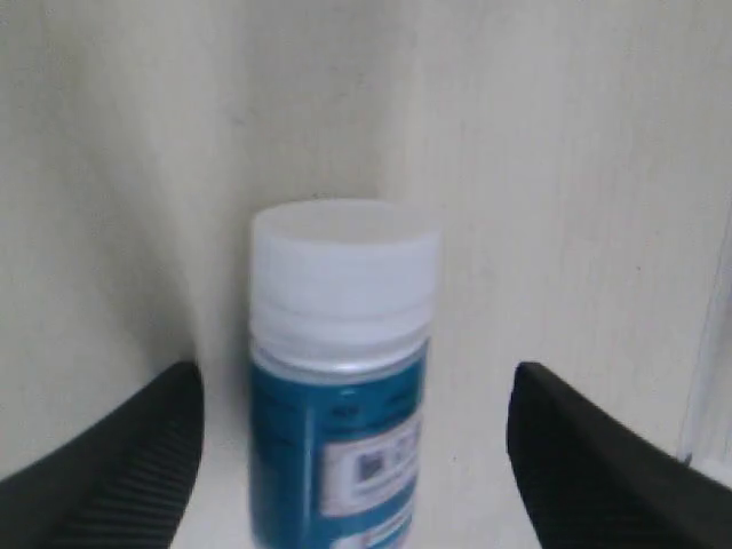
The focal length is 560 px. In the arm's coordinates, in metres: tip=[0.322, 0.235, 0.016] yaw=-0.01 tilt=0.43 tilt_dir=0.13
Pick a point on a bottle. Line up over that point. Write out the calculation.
Bottle: pixel (342, 366)
Going straight down, the gripper lands at: (362, 399)
Gap right in the image ≈ -0.010 m
Gap up in the image ≈ 0.018 m
Image right, in the arm's axes = (cos(yaw), sin(yaw)) = (cos(-0.01), sin(-0.01)) = (1.000, -0.010)
Image up, in the arm's axes = (-sin(yaw), cos(yaw)) = (0.010, 1.000)
Move = gap right · image right + gap up · image up = -0.010 · (1.000, -0.010) + 0.018 · (0.010, 1.000) = (-0.010, 0.018) m
Target = tip + move = (0.322, 0.235) + (-0.010, 0.018) = (0.312, 0.253) m
Distance to move = √((-0.010)² + 0.018²) = 0.021 m
Lined up already (within 0.02 m)? 0.021 ≥ 0.02, so no
